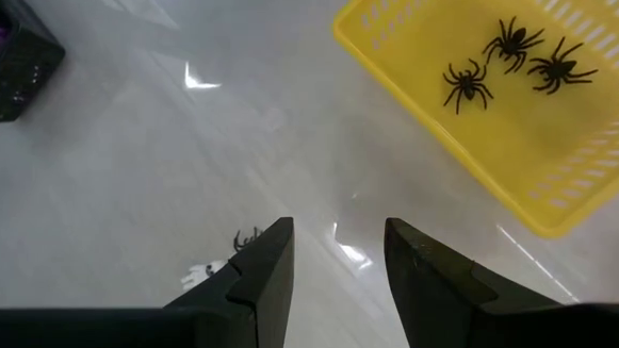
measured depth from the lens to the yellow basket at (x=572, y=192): 16.4 cm
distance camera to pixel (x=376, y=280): 22.6 cm
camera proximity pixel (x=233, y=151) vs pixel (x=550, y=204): pixel (x=550, y=204)
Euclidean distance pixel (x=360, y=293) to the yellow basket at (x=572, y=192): 13.4 cm
